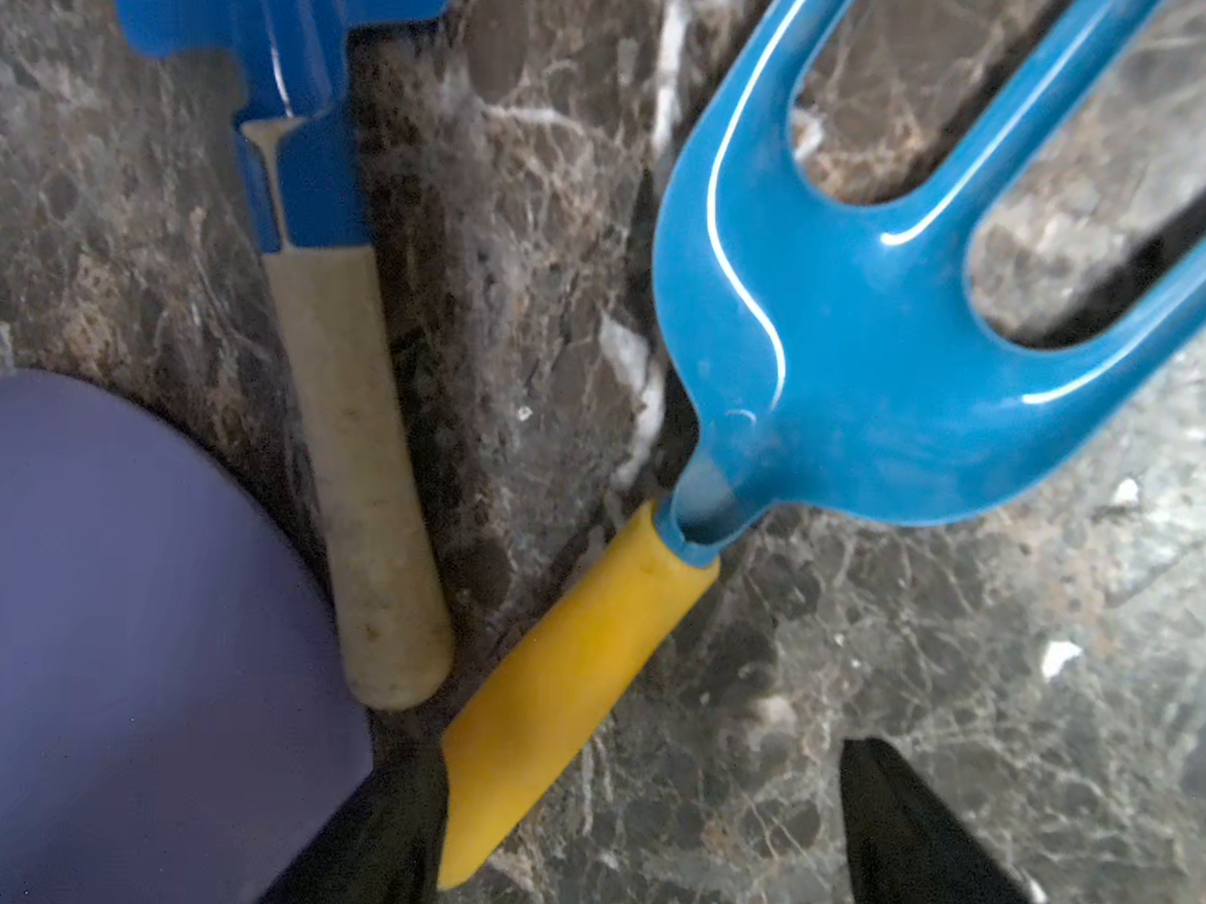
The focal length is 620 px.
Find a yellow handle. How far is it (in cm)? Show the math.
Pixel: (536, 713)
Opposite edges: (504, 661), (591, 733)
Apparent size = sqrt((591 - 504)^2 + (733 - 661)^2) = 113 px
Physical size ≈ 2.1 cm
Distance = focal length * physical size / apparent size = 620 * 2.1 / 113 = 11.5 cm
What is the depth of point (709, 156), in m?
0.091
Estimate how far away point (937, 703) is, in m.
0.116
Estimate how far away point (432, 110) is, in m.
0.108
